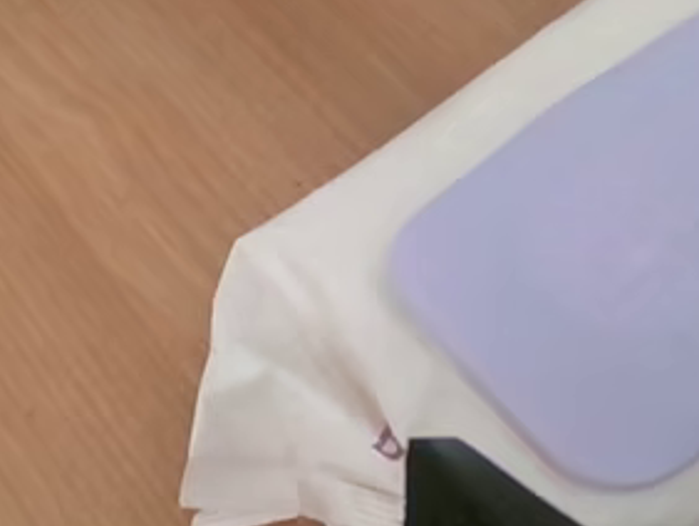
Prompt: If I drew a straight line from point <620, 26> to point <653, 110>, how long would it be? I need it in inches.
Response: 1.1 inches

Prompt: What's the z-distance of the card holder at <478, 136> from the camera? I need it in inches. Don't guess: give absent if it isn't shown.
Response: absent

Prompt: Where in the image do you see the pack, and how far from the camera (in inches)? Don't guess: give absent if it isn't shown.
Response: <293, 323>, 8.1 inches

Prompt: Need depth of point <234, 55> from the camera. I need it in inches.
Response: 12.1 inches

